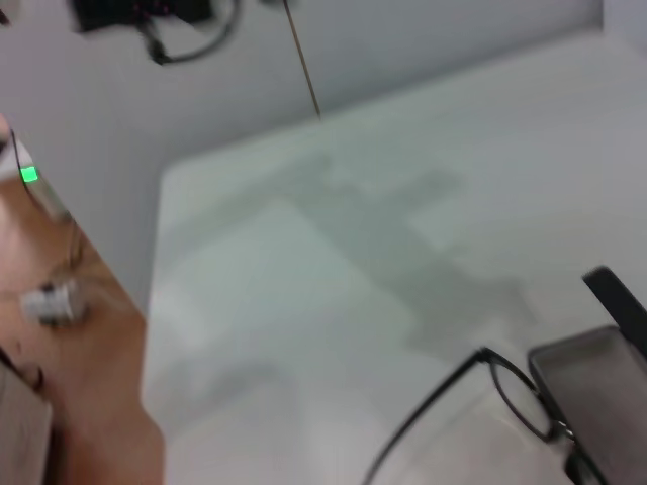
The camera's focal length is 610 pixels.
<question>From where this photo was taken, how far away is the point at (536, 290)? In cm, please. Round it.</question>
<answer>55 cm</answer>
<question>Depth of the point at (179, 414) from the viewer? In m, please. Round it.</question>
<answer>0.53 m</answer>
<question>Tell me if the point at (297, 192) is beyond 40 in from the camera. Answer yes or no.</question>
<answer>no</answer>
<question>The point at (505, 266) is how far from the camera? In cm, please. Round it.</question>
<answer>58 cm</answer>
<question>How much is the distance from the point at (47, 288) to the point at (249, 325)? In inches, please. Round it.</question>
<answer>61 in</answer>
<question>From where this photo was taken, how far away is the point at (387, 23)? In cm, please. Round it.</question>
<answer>85 cm</answer>
